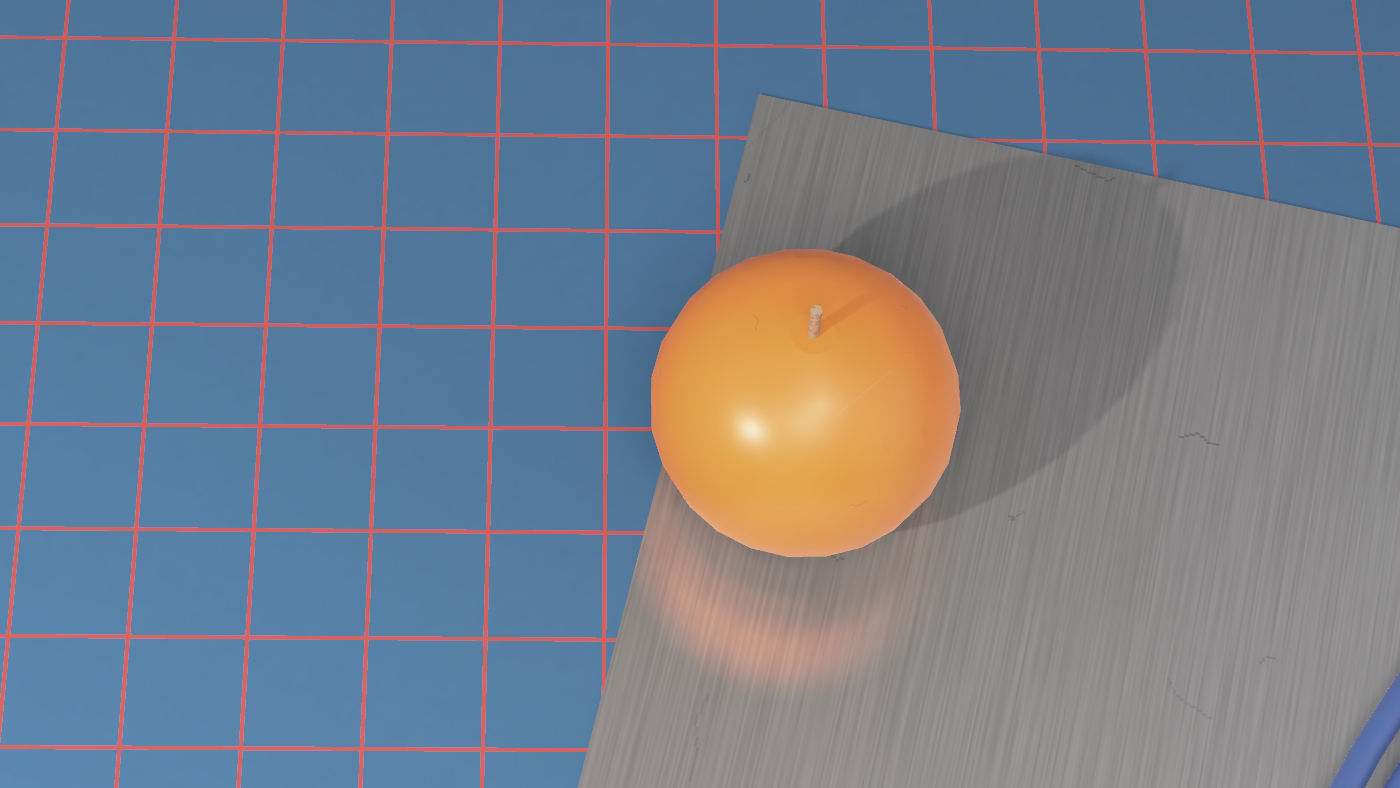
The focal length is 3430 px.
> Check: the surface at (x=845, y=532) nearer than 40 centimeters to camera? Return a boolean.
false
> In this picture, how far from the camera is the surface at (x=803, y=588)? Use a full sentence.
In camera coordinates, the surface at (x=803, y=588) has a depth of 75.9 centimeters.
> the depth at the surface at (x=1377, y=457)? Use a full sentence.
In this image, the depth of the surface at (x=1377, y=457) is roughly 77.9 centimeters.
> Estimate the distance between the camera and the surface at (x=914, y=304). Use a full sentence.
From where the picture was taken, the surface at (x=914, y=304) is about 73.4 centimeters away.
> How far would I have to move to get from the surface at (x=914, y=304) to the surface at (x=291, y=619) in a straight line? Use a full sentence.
From the surface at (x=914, y=304) to the surface at (x=291, y=619) it is 15.3 centimeters.
